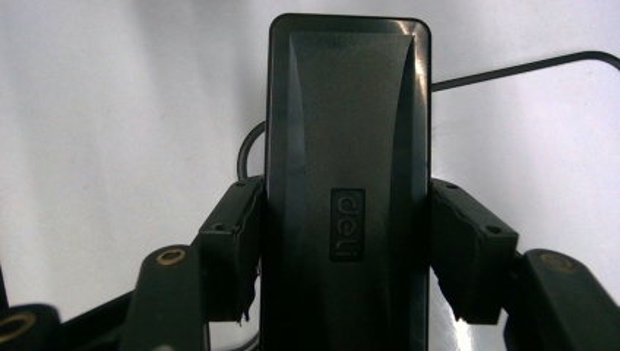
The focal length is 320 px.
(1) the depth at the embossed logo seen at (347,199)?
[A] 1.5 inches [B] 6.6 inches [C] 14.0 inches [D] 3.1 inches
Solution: D
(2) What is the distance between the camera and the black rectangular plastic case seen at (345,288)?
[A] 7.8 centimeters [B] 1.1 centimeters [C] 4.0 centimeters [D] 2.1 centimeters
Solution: A
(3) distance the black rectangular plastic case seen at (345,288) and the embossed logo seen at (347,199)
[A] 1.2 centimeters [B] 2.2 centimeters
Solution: B
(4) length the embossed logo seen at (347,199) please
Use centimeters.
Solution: 1.8 centimeters.
